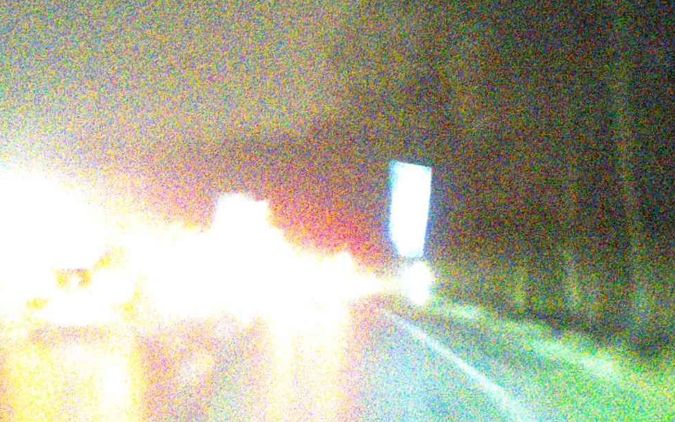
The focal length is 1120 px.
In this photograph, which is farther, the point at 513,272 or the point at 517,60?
the point at 517,60

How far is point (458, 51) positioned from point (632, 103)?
6486 millimetres

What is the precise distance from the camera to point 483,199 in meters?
32.9

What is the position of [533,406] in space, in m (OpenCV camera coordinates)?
(1.80, 1.72, 10.29)

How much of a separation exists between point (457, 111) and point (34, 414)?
2468 centimetres

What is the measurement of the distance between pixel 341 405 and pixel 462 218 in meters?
22.9

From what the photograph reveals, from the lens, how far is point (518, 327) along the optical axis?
815 inches

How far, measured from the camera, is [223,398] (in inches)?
414

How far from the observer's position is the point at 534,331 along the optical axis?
20323 millimetres

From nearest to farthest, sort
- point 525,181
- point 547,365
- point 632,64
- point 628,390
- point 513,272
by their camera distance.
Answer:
point 628,390 → point 547,365 → point 632,64 → point 513,272 → point 525,181

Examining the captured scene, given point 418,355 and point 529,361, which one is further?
point 418,355

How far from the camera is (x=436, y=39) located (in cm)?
3261

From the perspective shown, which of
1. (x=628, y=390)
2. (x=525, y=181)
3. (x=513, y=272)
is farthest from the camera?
(x=525, y=181)

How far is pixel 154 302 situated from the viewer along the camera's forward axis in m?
16.6

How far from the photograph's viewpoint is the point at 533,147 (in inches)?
1443

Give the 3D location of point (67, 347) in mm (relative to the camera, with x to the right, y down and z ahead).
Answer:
(-3929, 1886, 16343)

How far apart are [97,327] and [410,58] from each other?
18.3 metres

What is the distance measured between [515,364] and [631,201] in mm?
14614

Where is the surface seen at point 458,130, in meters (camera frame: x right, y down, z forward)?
(3.53, -2.24, 32.84)

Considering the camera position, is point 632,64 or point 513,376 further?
point 632,64

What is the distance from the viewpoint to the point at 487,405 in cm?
1042

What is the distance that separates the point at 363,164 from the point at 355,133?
88cm

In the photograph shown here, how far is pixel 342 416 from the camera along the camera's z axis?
9646 millimetres
